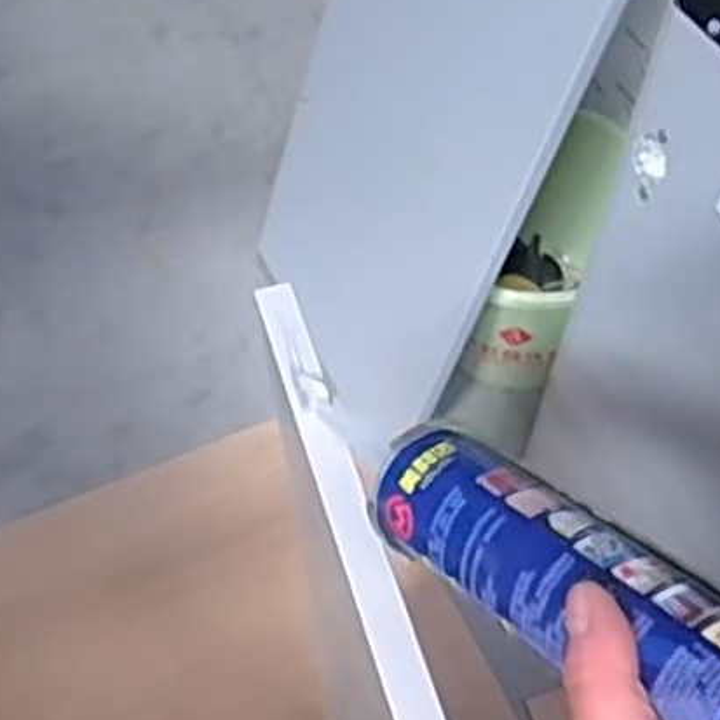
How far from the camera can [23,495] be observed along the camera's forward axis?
51.44 inches

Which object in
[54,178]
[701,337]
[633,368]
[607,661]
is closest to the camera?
[607,661]

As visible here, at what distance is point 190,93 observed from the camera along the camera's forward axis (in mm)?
1758

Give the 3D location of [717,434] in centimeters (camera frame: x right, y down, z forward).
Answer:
(25.2, 5.3, 79.0)

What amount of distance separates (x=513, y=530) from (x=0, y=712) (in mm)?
889

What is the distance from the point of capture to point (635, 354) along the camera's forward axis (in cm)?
85.9

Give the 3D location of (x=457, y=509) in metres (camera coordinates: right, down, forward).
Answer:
(0.032, 0.050, 0.376)

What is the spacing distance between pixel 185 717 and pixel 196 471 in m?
0.240

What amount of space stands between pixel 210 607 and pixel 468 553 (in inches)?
31.65

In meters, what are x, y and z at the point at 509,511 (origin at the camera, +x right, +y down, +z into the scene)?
(0.048, 0.049, 0.365)

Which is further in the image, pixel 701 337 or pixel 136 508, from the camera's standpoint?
pixel 136 508

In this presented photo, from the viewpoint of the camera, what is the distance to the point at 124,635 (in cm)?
113.3

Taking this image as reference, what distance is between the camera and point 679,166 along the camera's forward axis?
757 millimetres

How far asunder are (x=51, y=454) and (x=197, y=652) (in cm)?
34.4

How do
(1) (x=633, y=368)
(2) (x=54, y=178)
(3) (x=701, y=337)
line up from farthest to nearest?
(2) (x=54, y=178), (1) (x=633, y=368), (3) (x=701, y=337)

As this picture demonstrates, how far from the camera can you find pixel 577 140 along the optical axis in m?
1.337

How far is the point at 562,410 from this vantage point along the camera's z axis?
993 mm

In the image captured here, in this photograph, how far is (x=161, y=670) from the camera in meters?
1.118

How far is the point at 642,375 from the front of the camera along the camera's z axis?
856 millimetres

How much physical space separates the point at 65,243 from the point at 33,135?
239 millimetres

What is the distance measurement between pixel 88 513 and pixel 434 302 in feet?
1.350

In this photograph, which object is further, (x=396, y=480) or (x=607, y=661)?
(x=396, y=480)

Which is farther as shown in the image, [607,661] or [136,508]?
[136,508]
